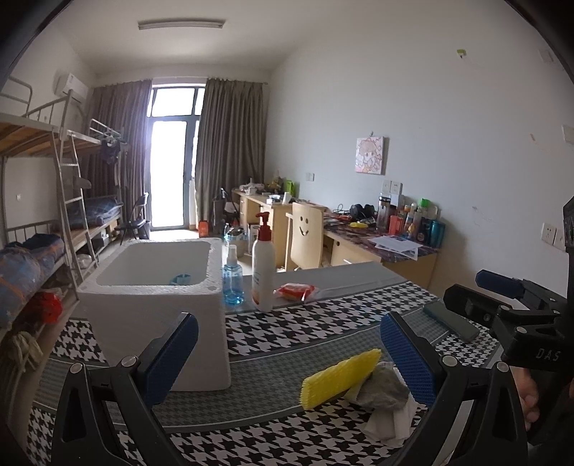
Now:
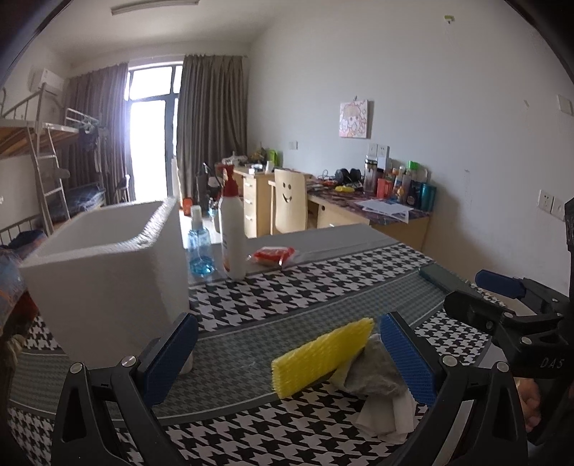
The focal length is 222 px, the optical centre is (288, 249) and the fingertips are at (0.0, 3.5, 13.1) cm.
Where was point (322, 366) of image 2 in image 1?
[339, 385]
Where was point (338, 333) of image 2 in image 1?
[354, 360]
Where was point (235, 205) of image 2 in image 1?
[269, 249]
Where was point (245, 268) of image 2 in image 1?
[272, 302]
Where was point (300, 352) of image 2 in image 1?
[325, 373]
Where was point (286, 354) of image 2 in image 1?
[315, 375]
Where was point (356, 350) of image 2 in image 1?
[365, 374]
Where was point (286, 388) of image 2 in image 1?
[311, 401]
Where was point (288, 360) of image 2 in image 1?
[316, 379]
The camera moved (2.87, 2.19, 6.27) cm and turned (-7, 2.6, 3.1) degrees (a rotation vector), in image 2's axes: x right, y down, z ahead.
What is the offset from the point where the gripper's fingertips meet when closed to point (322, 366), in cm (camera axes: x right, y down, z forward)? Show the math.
Match in image 1: (339, 385)
Lens distortion: too large to triangulate
Estimated depth: about 20.1 cm
Right of the camera: about 3.5 cm
Down from the camera: about 11.9 cm
From the fingertips = (right, down, depth) - fingertips = (3.5, 11.9, 20.1) - (0.0, 3.5, 13.1) = (3.5, 8.4, 7.0) cm
Between the fingers? no
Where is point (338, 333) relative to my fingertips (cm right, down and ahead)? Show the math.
Match in image 1: (354, 360)
Lens distortion: too large to triangulate
Estimated depth: about 19.8 cm
Right of the camera: about 4.8 cm
Down from the camera: about 8.1 cm
From the fingertips = (right, down, depth) - fingertips = (4.8, 8.1, 19.8) - (0.0, 3.5, 13.1) = (4.8, 4.6, 6.7) cm
Between the fingers? no
